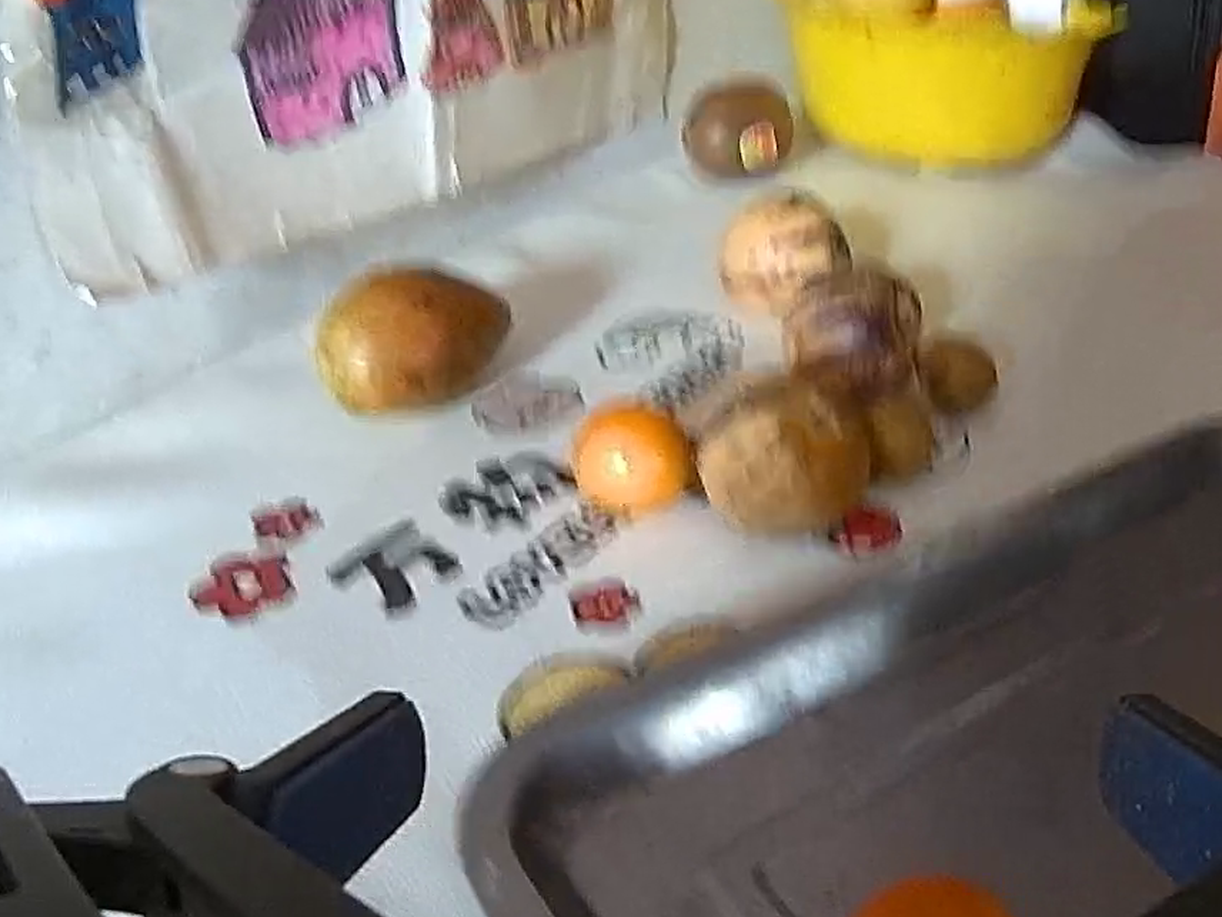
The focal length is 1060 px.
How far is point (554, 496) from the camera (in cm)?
32.4
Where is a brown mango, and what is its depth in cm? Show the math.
Pixel: (410, 339)
Edges: (411, 264), (411, 412)
Size in the image = 412 - 264 = 148 px
Physical size ≈ 5.0 cm
Distance = focal length * physical size / size in the image = 1060 * 5.0 / 148 = 35.8 cm
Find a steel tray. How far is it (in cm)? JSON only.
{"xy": [895, 600], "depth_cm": 27.2}
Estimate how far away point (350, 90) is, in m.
0.399
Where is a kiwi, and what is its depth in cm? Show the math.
Pixel: (741, 129)
Edges: (681, 139), (796, 116)
Size in the image = sqrt((796 - 681)^2 + (139 - 116)^2) = 117 px
Physical size ≈ 6.6 cm
Distance = focal length * physical size / size in the image = 1060 * 6.6 / 117 = 59.8 cm
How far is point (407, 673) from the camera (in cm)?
25.7
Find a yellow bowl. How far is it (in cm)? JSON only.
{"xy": [945, 86], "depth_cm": 54.6}
